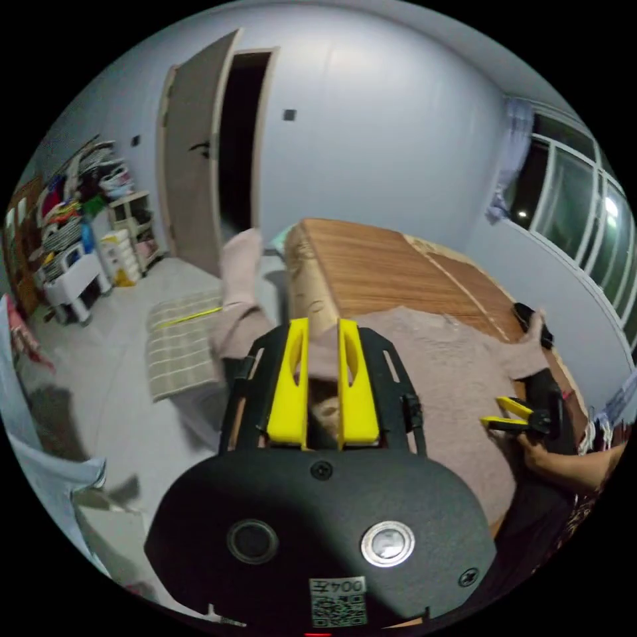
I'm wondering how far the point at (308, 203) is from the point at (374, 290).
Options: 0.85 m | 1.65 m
1.65 m
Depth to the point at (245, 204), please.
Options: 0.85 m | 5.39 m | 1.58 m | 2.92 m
1.58 m
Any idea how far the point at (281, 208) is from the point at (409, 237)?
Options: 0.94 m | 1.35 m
1.35 m
